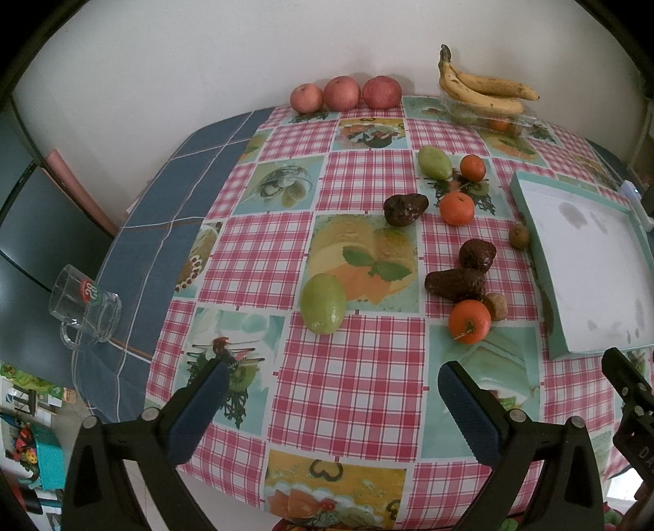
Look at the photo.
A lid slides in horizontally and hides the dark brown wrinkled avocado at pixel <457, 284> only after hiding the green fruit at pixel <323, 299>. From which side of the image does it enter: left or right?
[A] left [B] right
A
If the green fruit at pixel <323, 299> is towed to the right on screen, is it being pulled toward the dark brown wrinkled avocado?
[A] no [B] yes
B
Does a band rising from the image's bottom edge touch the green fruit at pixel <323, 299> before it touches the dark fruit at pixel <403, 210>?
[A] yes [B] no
A
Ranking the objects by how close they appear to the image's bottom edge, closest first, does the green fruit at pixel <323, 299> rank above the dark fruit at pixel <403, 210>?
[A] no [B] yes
B
